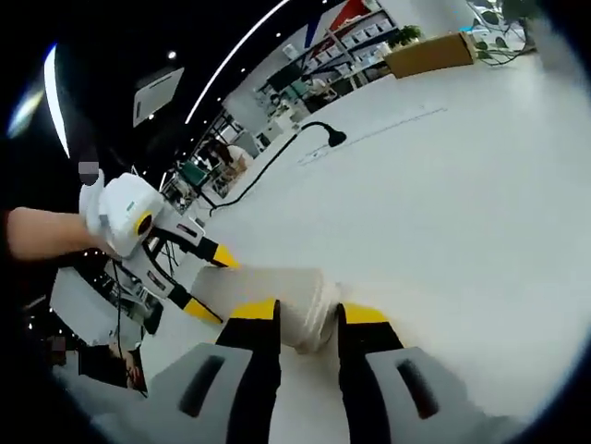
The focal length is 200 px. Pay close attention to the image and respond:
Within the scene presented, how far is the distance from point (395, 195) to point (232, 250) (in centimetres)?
27.7

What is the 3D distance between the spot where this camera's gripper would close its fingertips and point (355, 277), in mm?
32

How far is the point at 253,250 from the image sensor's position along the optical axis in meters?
0.28

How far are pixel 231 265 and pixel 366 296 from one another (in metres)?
0.16

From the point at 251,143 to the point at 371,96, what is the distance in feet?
7.59

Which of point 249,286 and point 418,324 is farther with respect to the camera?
point 249,286

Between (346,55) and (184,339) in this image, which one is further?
(346,55)

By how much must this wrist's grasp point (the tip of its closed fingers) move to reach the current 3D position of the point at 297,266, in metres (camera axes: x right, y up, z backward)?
(-0.020, 0.004, -0.065)

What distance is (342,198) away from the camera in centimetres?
22.6

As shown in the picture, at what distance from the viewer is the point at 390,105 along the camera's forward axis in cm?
34.3

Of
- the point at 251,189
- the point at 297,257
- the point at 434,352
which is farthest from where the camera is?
the point at 251,189

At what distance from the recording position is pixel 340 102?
2.253 ft

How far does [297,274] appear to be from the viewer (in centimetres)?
13.2

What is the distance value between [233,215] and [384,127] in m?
0.40

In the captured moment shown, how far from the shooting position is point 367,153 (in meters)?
0.26

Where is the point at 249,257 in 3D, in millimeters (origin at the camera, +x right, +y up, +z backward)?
(-80, -60, -267)

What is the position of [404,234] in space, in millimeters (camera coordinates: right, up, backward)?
(77, -15, -140)

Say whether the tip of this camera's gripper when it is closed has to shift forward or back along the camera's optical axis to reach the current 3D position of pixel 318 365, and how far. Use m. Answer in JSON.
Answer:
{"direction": "back", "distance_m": 0.023}

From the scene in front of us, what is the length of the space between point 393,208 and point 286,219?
15.5 centimetres

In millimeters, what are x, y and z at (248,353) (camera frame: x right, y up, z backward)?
(-21, -51, -57)

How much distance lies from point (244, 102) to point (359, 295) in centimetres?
658.0

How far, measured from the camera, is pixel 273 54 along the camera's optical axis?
450.9cm

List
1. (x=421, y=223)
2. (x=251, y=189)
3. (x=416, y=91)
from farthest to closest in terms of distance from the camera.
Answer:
(x=251, y=189) → (x=416, y=91) → (x=421, y=223)

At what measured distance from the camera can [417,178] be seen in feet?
0.55

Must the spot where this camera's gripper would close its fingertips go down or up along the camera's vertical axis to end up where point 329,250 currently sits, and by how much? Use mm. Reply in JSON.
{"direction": "up", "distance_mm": 23}

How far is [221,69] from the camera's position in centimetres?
362.0

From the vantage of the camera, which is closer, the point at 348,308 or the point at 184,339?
the point at 348,308
